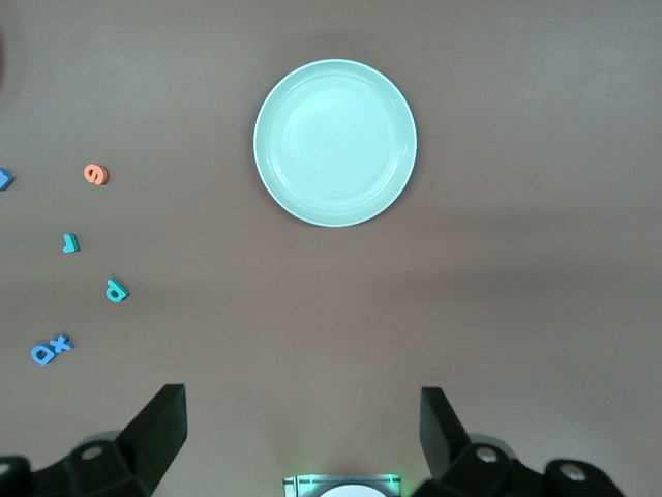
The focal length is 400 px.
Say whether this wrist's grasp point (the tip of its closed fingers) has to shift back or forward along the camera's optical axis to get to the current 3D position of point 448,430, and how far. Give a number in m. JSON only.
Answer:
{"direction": "back", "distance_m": 0.047}

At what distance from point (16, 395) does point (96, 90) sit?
0.49 metres

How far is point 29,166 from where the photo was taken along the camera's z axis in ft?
1.71

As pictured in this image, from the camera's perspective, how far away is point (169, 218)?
0.54m

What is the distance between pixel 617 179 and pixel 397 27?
343 millimetres

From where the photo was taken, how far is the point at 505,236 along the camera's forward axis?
1.769 ft

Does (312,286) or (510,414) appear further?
(510,414)

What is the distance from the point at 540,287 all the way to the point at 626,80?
27.8cm

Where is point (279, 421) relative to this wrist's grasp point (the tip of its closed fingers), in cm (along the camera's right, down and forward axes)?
(-7.4, 21.2, 46.7)

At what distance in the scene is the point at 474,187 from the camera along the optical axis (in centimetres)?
52.2

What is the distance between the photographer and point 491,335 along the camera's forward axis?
22.92 inches

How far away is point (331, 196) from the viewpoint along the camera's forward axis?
524 mm

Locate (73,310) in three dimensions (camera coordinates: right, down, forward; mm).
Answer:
(-380, 88, 580)

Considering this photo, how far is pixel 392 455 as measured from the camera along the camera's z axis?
0.65 m

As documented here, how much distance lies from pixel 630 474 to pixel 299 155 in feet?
2.40

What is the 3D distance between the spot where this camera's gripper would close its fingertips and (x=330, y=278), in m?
0.40

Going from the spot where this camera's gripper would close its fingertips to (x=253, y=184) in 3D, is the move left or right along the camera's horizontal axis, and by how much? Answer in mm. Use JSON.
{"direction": "left", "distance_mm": 93}

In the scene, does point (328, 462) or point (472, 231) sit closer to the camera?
point (472, 231)

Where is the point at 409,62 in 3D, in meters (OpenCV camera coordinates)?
(0.091, -0.226, 0.480)

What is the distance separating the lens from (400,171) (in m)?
0.50

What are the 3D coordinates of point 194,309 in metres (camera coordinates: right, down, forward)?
(-0.200, 0.085, 0.577)

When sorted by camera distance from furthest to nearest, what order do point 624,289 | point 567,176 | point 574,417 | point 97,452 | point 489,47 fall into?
point 574,417 → point 624,289 → point 567,176 → point 489,47 → point 97,452

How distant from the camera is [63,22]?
47.1 cm

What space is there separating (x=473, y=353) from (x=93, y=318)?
1.845ft

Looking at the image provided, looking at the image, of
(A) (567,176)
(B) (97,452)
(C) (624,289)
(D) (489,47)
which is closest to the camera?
(B) (97,452)

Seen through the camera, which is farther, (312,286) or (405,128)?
(312,286)

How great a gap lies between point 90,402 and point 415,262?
21.62 inches
